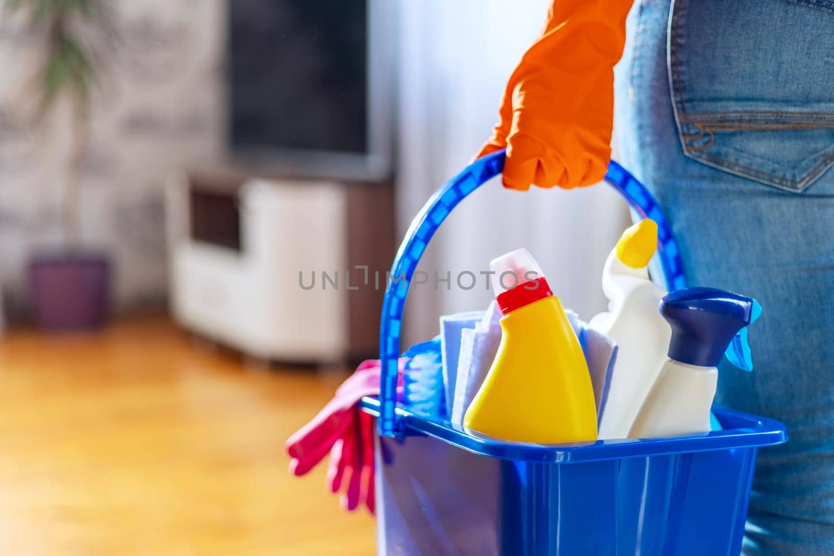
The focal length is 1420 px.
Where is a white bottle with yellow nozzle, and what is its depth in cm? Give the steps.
Location: (632, 326)
Edge pixels: (625, 437), (640, 222)
Size in pixels = sqrt((640 - 625)**2 + (437 - 222)**2) = 216 px
Real size ~ 17.4 cm
Depth = focal length * real size / size in pixels = 1420 * 17.4 / 216 = 114.4 cm
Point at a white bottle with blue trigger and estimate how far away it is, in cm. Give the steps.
Location: (692, 359)
Edge pixels: (661, 436), (721, 291)
Size in pixels = sqrt((721 - 661)**2 + (436 - 291)**2) = 157 px
Real size ~ 11.8 cm
Depth = focal length * real size / size in pixels = 1420 * 11.8 / 157 = 106.7 cm
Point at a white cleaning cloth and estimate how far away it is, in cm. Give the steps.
Location: (475, 359)
Edge pixels: (453, 422), (494, 303)
Size in pixels = sqrt((494 - 453)**2 + (422 - 303)**2) = 126 px
Real size ~ 10.0 cm
Depth = focal length * real size / size in pixels = 1420 * 10.0 / 126 = 112.7 cm
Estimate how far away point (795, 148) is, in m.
1.141
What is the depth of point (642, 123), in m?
1.212
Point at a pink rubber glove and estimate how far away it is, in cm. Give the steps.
Location: (343, 439)
Edge pixels: (331, 491), (363, 362)
Size in pixels = sqrt((363 - 331)**2 + (491 - 362)**2) = 133 px
Real size ~ 11.7 cm
Depth = focal length * real size / size in pixels = 1420 * 11.7 / 133 = 124.9 cm
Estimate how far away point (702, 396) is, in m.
1.066
